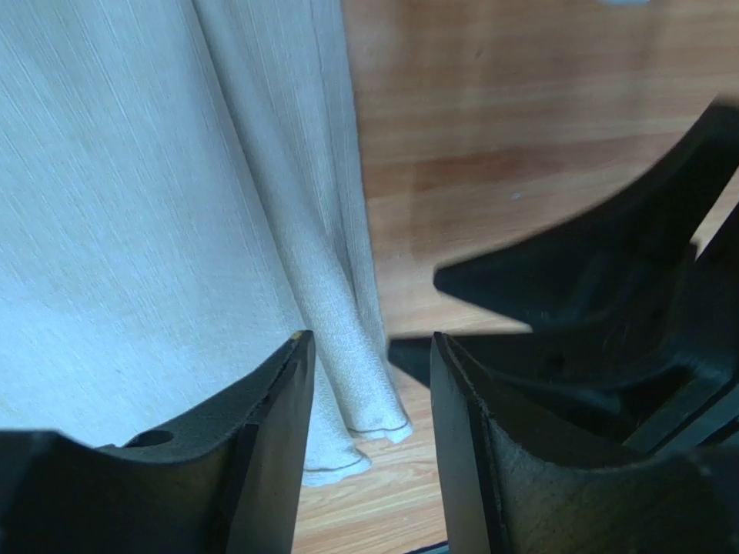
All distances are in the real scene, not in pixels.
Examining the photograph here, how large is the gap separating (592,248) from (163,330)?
168 millimetres

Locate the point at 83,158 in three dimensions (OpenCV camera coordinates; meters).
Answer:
(-0.097, -0.040, 0.170)

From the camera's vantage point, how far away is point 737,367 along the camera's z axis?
0.099 meters

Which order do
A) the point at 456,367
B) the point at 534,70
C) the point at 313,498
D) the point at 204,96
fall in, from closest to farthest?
the point at 456,367
the point at 204,96
the point at 534,70
the point at 313,498

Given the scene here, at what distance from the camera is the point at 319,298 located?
0.222 metres

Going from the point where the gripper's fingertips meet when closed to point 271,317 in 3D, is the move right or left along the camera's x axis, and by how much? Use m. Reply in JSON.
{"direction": "left", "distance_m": 0.044}

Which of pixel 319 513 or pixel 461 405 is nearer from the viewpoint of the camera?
pixel 461 405

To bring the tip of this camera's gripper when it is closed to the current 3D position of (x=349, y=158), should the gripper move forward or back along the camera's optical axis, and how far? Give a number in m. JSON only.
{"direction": "forward", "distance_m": 0.047}

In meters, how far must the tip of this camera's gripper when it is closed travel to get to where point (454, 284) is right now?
0.069

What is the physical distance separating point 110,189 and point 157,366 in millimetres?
80

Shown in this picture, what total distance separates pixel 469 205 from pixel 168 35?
0.132 metres

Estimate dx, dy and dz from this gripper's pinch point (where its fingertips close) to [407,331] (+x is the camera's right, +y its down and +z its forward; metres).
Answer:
(0.018, 0.006, 0.097)

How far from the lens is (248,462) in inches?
2.65

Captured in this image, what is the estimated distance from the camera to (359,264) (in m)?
0.220

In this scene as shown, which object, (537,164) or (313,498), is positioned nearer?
(537,164)

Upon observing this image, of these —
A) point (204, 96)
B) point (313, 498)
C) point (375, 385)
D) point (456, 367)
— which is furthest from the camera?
point (313, 498)

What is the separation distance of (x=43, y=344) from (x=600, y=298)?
0.212 meters

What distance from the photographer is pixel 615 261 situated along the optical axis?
161 millimetres

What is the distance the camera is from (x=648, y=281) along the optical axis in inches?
6.32

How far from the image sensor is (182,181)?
18.2 centimetres

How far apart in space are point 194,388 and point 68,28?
0.483 feet

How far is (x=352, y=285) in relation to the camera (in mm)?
224

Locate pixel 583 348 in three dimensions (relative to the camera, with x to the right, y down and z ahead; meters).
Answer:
(0.057, 0.019, 0.133)

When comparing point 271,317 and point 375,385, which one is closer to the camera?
point 271,317

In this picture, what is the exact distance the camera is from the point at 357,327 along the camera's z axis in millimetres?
236

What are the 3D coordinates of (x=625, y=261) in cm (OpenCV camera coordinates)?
(8.3, -0.5, 16.0)

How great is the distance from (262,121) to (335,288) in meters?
0.077
